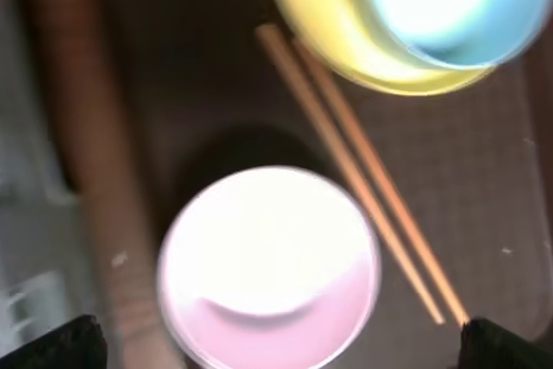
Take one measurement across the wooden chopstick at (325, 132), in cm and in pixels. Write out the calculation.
True size: about 23.9 cm
Edge pixels: (264, 25), (435, 322)
Size in the image = sqrt((435 - 264)^2 + (322 - 25)^2) = 343 px
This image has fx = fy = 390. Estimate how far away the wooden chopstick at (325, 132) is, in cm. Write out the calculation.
Distance from the camera = focal length * true size / size in the image = 390 * 23.9 / 343 = 27.2 cm
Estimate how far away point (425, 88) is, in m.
0.253
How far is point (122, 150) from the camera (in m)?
0.241
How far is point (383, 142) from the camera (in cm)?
26.8
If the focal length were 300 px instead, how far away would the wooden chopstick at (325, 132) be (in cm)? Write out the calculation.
Distance from the camera = focal length * true size / size in the image = 300 * 23.9 / 343 = 20.9 cm
